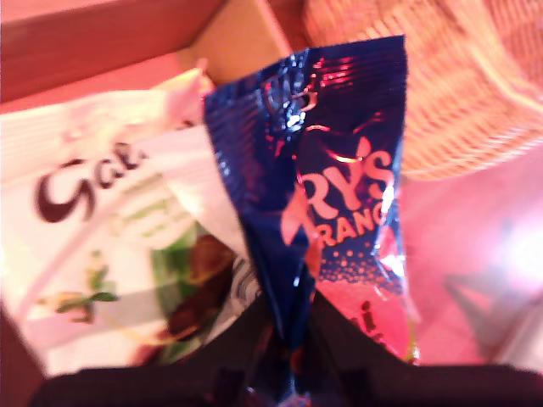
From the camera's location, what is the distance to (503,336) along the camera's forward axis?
37.8 cm

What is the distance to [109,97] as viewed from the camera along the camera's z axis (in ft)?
0.612

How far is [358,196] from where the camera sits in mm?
111

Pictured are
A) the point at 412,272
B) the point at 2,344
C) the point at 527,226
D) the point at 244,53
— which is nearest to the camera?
the point at 2,344

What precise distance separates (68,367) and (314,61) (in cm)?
15.3

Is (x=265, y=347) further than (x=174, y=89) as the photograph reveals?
No

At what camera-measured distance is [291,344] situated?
0.313 ft

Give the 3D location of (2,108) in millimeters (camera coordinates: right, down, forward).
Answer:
(-119, -43, 167)

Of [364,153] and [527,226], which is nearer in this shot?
[364,153]

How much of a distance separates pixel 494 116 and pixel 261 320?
0.182 meters

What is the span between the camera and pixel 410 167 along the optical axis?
0.271 metres

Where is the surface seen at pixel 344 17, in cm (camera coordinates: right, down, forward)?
(3.9, -11.1, 22.5)

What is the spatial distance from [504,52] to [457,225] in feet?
0.656

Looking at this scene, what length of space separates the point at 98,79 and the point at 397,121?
15.4cm

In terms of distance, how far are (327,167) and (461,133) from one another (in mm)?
155

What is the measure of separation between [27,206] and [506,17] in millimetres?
252

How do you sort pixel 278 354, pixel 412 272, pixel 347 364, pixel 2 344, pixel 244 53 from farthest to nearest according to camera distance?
pixel 412 272, pixel 244 53, pixel 2 344, pixel 278 354, pixel 347 364

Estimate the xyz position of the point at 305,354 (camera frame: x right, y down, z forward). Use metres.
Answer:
(0.007, 0.038, 0.099)

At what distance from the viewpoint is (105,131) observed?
0.182 meters

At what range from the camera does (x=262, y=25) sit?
0.189m

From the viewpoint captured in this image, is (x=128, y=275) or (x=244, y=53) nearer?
(x=128, y=275)

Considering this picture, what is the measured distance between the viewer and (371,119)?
0.110 m

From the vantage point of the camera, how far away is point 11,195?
154 mm
